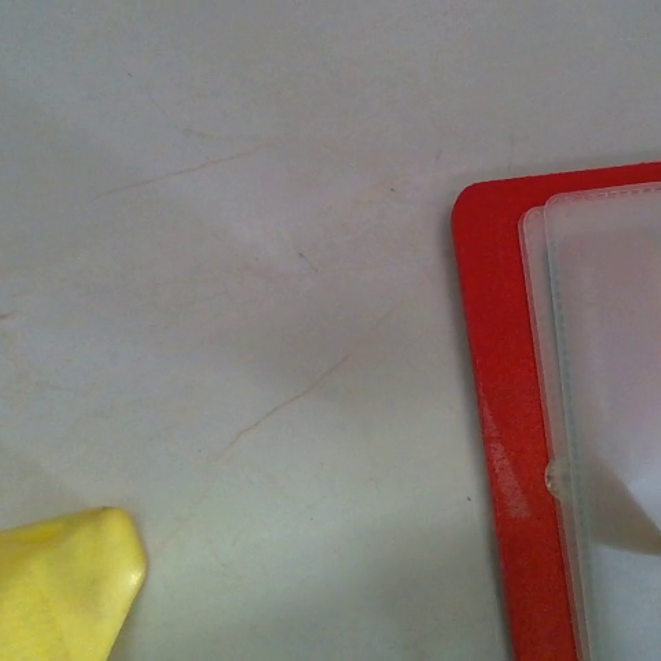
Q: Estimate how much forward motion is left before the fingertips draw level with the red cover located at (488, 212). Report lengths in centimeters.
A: 3.0 centimeters forward.
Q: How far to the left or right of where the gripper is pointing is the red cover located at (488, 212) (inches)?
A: Probably 0.7 inches to the right.
